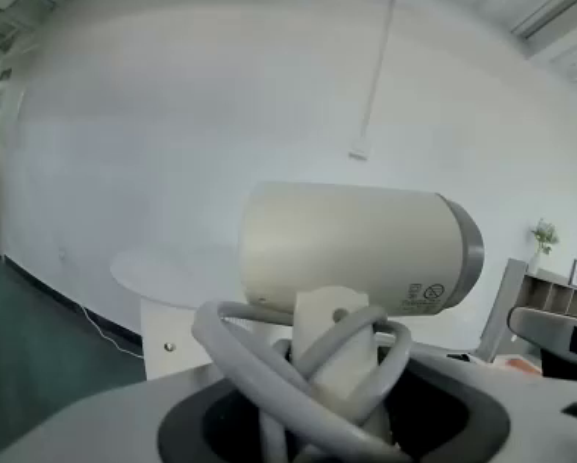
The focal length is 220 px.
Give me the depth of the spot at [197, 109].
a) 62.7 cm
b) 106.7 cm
b) 106.7 cm
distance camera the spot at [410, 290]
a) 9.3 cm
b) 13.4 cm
a) 9.3 cm
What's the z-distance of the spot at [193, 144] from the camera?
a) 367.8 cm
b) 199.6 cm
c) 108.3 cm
c) 108.3 cm
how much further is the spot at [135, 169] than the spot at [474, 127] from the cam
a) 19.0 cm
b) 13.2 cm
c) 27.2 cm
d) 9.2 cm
c) 27.2 cm
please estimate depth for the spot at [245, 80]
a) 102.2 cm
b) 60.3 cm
a) 102.2 cm
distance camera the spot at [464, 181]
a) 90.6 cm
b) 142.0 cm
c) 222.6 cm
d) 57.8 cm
a) 90.6 cm
